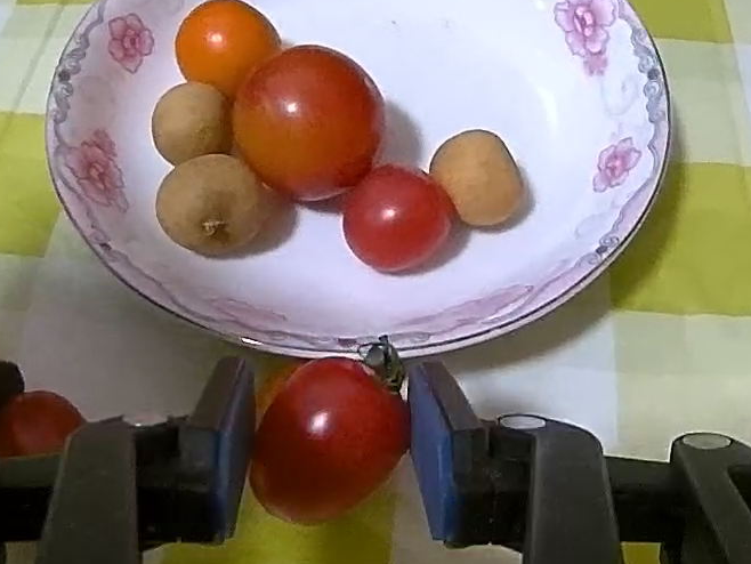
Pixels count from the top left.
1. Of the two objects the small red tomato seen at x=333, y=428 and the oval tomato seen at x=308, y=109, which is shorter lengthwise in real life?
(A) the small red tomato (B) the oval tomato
(A)
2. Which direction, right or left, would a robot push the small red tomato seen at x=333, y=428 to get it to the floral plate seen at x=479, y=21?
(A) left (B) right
(B)
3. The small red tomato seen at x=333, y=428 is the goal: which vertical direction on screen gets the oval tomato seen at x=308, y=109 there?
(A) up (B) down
(B)
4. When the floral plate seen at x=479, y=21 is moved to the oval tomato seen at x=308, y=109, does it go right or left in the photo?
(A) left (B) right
(A)
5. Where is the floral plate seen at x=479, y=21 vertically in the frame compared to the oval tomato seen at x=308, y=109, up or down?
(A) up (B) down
(A)
